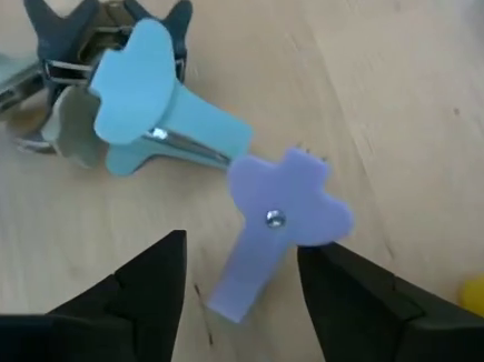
Question: how much sideways and how much vertical for the gripper to target the purple remover at column 277, row 230
I need it in mm.
Answer: 8 millimetres to the right and 12 millimetres up to line up with the purple remover at column 277, row 230.

Question: What is the depth value of the purple remover at column 277, row 230 in mm?
Answer: Looks like 93 millimetres.

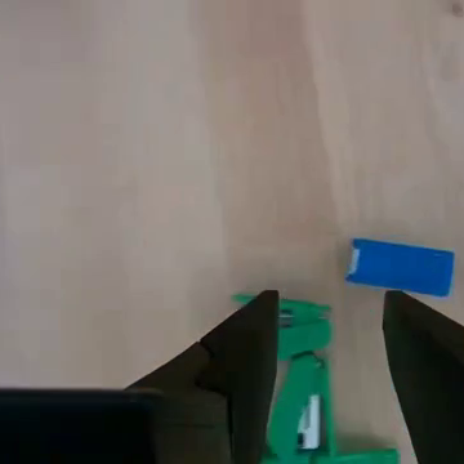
Question: how much sideways and how much vertical for the gripper to target the green stapler at column 300, row 402
I need it in mm.
Answer: 6 millimetres to the left and 63 millimetres down to line up with the green stapler at column 300, row 402.

Question: What is the depth value of the green stapler at column 300, row 402 in mm?
Answer: Looks like 165 millimetres.

